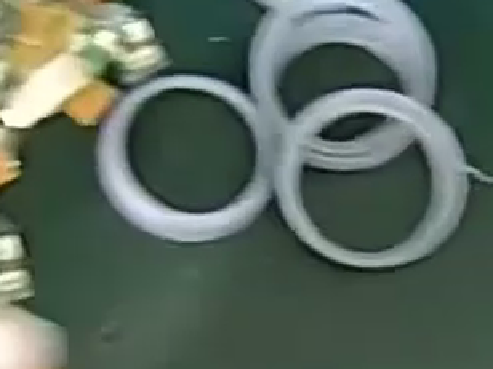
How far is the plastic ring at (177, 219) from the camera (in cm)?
41.9
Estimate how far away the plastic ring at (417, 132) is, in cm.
41.4
